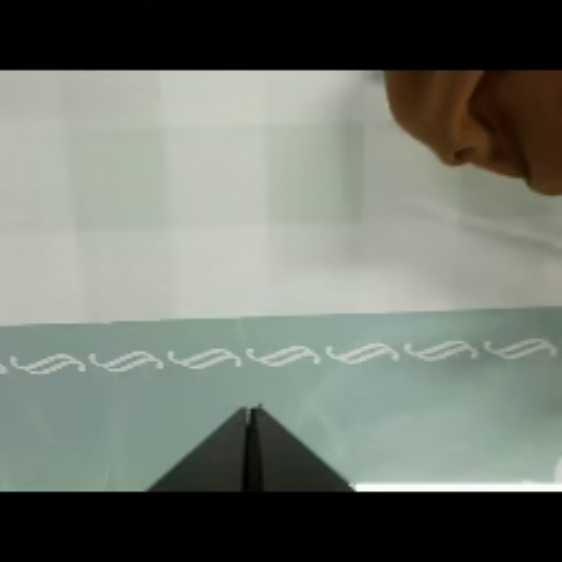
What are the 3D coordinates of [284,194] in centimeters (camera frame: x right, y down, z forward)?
(1.8, -5.1, 24.9)

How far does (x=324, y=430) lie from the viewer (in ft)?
0.941

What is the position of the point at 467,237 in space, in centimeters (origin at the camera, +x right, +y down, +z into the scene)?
(10.0, -3.4, 25.8)

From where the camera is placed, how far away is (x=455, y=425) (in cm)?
28.8

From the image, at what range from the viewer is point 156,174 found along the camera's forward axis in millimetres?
246

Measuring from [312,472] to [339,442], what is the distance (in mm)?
153

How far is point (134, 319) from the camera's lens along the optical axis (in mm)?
268

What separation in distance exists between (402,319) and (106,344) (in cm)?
14.0

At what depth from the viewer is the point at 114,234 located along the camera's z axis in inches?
9.97

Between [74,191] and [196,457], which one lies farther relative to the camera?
[74,191]

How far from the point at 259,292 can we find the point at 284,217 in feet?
0.119

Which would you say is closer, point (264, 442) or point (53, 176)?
point (264, 442)

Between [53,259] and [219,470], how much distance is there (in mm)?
152

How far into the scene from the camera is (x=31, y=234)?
25.3cm

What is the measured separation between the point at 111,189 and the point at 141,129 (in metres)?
0.029

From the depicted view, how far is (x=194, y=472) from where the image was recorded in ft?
0.463

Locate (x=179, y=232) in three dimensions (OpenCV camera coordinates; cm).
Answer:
(-2.8, -3.5, 25.3)

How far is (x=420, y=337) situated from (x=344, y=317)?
3.8cm

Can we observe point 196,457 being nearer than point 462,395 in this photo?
Yes

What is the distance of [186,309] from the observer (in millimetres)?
267

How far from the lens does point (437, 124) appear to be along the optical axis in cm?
23.7
